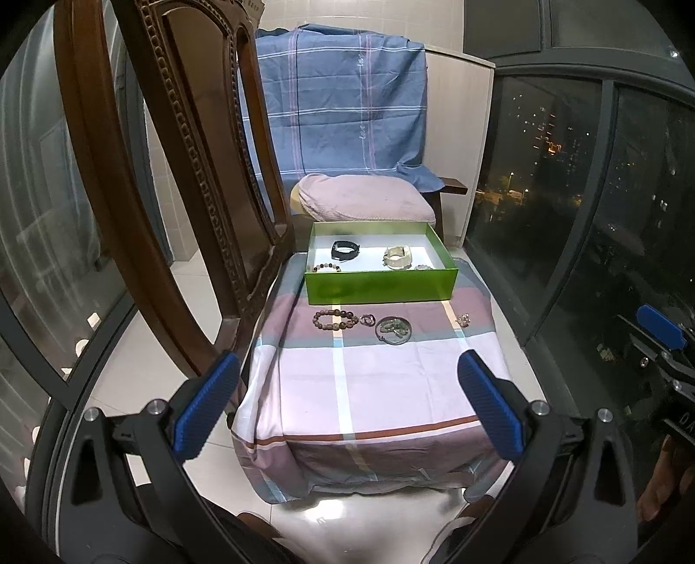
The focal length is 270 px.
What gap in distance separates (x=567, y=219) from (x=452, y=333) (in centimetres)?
71.9

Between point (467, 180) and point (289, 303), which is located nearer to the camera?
point (289, 303)

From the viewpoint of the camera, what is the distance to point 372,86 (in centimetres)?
98.2

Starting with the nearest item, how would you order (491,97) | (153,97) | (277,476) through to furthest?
(153,97)
(277,476)
(491,97)

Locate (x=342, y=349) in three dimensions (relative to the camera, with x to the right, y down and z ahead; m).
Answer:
(-0.007, 0.114, 0.405)

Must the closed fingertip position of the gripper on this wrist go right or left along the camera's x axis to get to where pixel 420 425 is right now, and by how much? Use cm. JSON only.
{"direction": "right", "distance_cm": 9.5}

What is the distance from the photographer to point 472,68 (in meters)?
0.91

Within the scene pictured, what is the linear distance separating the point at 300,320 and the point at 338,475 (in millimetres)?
288

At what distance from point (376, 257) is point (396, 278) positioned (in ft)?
0.53

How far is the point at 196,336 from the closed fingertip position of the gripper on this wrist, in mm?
169

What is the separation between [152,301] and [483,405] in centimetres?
22.7

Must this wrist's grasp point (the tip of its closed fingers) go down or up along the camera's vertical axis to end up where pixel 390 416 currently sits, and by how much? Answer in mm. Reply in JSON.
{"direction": "down", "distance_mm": 150}

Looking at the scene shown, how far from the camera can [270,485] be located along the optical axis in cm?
32.4

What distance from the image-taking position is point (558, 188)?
0.72 meters

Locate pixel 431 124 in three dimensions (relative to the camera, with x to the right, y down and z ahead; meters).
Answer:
(0.408, -0.735, 1.108)

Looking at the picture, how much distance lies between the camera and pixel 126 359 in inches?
29.81

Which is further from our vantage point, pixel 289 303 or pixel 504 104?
pixel 504 104

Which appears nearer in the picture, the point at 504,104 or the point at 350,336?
the point at 350,336

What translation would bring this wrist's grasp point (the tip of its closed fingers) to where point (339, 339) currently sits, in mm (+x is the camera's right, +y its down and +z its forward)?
(-13, 68, 290)

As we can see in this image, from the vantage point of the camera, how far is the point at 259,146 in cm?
44.4

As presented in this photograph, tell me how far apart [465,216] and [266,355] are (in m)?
1.41

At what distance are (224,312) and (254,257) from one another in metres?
0.11

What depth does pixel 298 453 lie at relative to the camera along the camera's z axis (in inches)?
12.14

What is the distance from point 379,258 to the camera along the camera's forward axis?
613mm

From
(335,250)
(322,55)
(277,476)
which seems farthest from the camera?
(322,55)

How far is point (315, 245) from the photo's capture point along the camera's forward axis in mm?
618

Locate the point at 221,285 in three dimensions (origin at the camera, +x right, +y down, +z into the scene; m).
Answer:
(-0.155, 0.012, 0.303)
